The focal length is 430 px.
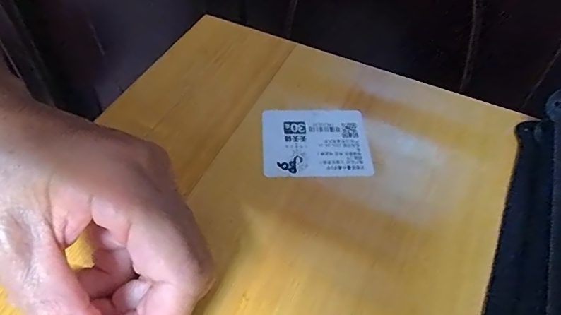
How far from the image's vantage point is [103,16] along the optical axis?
0.62m

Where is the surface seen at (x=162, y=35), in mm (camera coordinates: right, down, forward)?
(-172, -177, 620)

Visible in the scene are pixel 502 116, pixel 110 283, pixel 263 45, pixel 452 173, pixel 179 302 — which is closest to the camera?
pixel 179 302

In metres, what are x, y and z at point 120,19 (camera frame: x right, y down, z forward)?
(-0.233, -0.201, 0.620)

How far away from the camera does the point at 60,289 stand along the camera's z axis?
0.14m

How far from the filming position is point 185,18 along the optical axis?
0.59 meters

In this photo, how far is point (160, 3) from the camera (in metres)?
0.59

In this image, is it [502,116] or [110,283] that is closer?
[110,283]

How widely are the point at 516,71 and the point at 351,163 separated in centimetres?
26.6

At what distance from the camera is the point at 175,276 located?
0.446 feet

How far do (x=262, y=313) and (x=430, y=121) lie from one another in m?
0.33

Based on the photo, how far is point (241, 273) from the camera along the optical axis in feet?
0.62

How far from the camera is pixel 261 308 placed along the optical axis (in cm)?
18.3

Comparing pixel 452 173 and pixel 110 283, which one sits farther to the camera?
pixel 452 173

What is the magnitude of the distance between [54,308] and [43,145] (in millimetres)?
53

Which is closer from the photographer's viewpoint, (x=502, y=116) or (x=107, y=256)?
(x=107, y=256)

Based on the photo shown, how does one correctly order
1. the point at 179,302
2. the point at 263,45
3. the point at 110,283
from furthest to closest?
the point at 263,45 > the point at 110,283 > the point at 179,302

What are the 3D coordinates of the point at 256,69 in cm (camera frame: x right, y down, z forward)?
(-2.0, -7.1, 34.5)

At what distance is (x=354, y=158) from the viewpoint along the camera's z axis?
238 mm

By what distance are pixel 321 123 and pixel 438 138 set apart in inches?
9.81

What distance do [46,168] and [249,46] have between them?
21.7cm

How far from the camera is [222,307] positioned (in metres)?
0.18

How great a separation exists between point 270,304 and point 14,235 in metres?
0.10
